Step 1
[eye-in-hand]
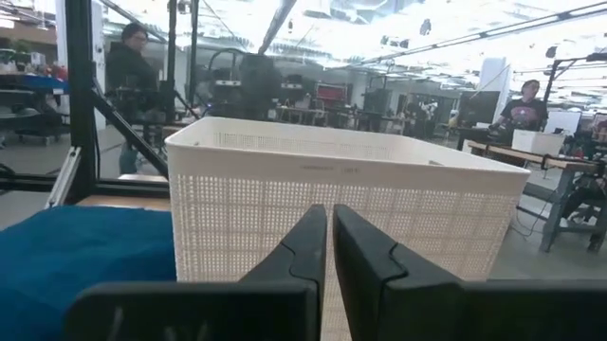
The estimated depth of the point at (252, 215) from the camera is 27 cm.
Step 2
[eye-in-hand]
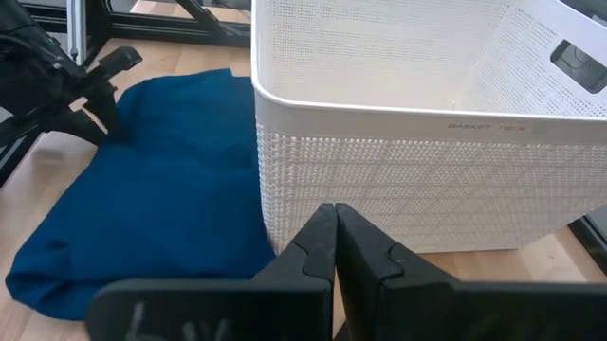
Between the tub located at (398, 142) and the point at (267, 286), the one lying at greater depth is the tub located at (398, 142).
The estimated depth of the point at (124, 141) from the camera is 39 cm.
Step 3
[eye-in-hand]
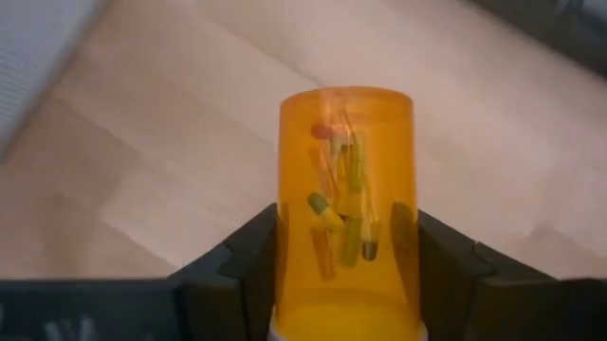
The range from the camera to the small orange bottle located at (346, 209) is 8 cm.
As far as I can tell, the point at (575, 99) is 20 cm from the camera.
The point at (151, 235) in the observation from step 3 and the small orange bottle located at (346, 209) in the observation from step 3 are 15 cm apart.
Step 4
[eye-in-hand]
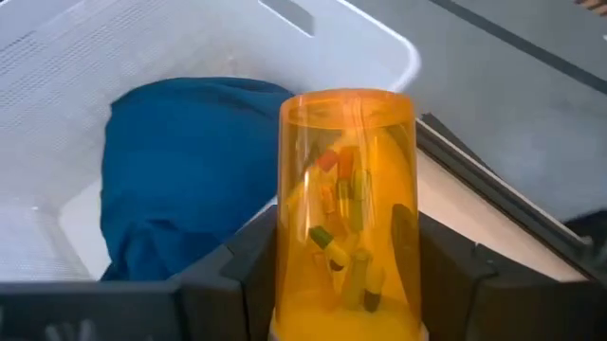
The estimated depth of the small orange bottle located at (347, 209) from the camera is 8 cm.
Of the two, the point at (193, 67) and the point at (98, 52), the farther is the point at (193, 67).
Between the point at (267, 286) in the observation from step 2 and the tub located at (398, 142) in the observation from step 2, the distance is 17 cm.
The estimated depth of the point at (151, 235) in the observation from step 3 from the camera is 18 cm.
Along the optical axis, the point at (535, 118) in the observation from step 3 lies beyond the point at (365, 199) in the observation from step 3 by 12 cm.
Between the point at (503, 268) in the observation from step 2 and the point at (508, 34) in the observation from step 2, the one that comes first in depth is the point at (503, 268) in the observation from step 2.
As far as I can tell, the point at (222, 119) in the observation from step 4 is 32 cm from the camera.
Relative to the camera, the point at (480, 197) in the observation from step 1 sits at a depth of 30 cm.
